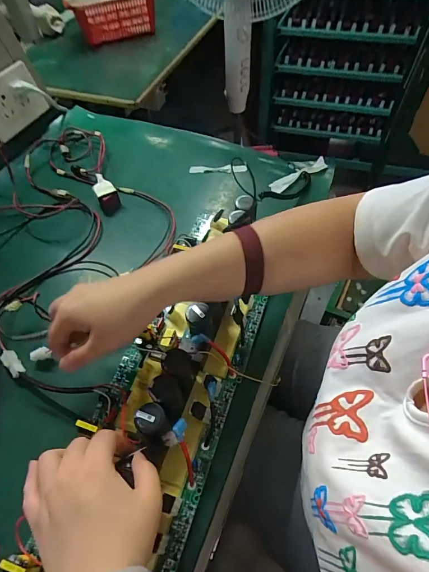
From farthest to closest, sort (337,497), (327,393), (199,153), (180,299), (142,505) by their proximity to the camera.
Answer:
(199,153), (180,299), (327,393), (142,505), (337,497)

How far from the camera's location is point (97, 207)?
1.759 feet

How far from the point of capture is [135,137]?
0.63 m

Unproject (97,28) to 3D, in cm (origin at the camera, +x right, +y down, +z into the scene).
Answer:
(-25.0, -54.3, 81.4)

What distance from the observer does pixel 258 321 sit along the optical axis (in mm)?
419

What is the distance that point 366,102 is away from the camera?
1.29 meters

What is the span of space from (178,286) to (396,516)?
22.6 cm

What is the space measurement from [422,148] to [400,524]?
101.1 centimetres

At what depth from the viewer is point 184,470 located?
0.32 meters

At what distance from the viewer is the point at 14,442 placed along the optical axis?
0.35 m

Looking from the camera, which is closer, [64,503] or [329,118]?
[64,503]

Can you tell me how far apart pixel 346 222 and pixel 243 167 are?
0.28m

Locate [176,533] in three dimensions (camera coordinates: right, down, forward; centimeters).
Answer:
(-3.5, 23.0, 28.9)

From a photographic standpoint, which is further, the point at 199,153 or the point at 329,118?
the point at 329,118

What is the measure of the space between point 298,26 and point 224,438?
125.5cm

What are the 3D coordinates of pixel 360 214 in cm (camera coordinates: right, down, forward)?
(14.0, -6.6, 33.2)

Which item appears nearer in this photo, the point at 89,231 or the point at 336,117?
the point at 89,231

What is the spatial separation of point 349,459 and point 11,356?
0.38m

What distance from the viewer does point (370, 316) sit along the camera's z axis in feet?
0.93

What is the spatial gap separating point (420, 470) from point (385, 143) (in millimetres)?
1071

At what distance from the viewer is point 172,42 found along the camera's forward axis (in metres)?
0.98

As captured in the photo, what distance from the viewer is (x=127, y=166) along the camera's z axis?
0.60 m

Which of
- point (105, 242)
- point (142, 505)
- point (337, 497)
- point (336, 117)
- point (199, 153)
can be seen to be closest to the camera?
point (337, 497)
